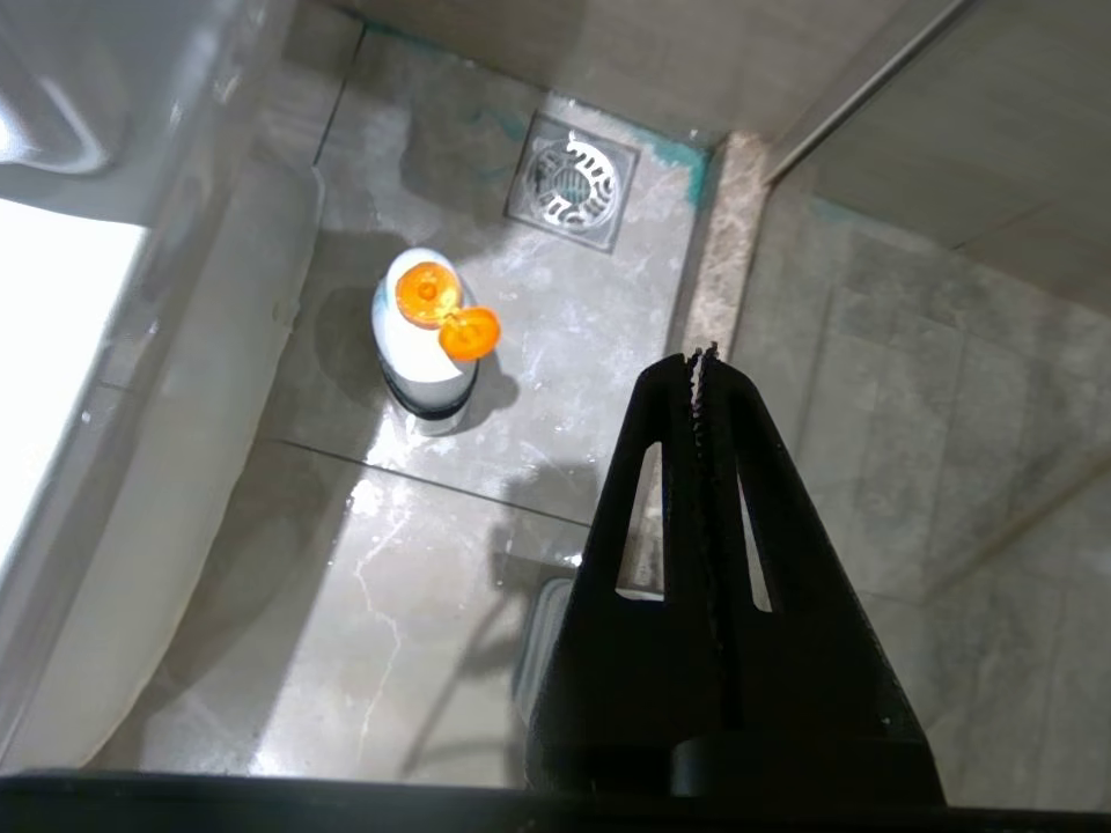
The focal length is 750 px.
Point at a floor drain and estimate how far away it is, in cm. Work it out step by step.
Position in the image: (569, 181)
Opposite edges: (519, 163), (625, 203)
Apparent size = √((625 - 519)² + (203 - 163)²) = 113 px
Actual size ≈ 10.3 cm
Distance from the camera = focal length · actual size / apparent size = 750 · 10.3 / 113 = 68.4 cm
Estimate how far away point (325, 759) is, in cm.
56.9
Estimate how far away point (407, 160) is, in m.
0.65
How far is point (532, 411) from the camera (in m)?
0.65
